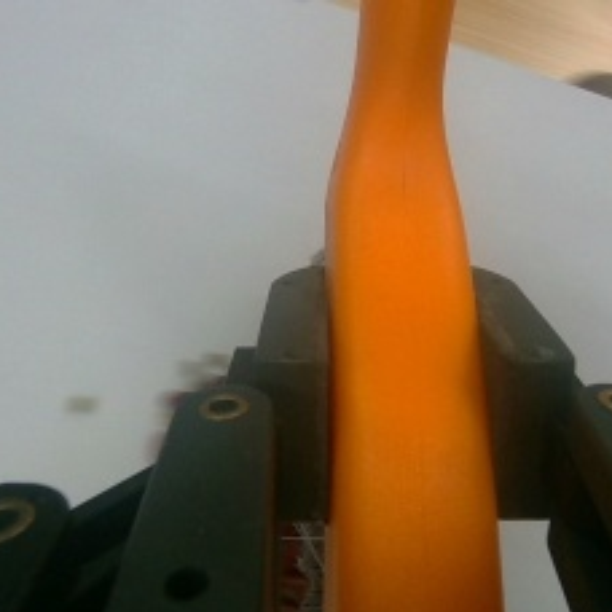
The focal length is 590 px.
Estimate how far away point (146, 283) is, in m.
0.199
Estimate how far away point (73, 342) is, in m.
0.189
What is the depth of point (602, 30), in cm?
28.7
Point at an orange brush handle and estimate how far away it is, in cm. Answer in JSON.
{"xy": [412, 546], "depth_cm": 7.4}
